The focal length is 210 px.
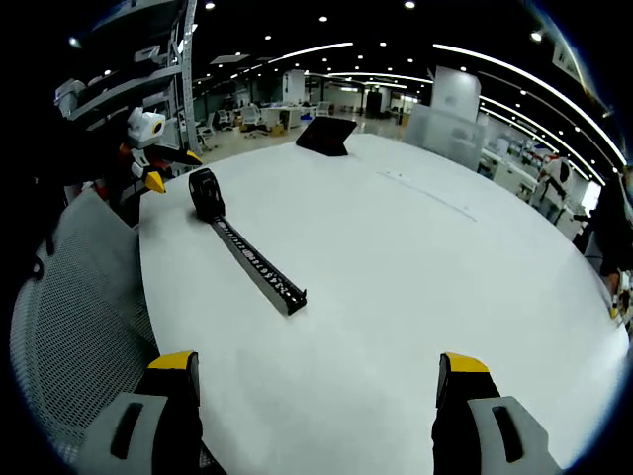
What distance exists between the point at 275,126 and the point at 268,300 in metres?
4.339

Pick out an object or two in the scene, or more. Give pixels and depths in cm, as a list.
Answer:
- case (205, 193): 31.3 cm

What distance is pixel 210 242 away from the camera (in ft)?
0.938

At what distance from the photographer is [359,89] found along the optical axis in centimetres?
469.7

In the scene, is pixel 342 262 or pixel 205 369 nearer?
pixel 205 369

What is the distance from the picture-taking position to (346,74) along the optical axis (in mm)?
4469

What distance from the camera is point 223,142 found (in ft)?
11.098

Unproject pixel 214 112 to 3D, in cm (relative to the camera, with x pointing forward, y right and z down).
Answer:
(397.3, -265.7, -354.2)

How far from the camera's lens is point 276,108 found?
11.416ft

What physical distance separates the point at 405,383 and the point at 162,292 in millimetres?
295

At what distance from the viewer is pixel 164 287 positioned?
219 millimetres

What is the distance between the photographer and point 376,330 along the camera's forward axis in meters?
0.197

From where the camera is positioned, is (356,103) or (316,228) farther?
(356,103)

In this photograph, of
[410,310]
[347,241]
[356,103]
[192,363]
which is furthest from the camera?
[356,103]

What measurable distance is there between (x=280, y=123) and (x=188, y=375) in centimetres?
453.7

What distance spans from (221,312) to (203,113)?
582.2 cm

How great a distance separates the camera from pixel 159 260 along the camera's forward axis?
254 millimetres

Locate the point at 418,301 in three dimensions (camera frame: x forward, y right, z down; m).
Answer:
(0.224, 0.119, 0.059)
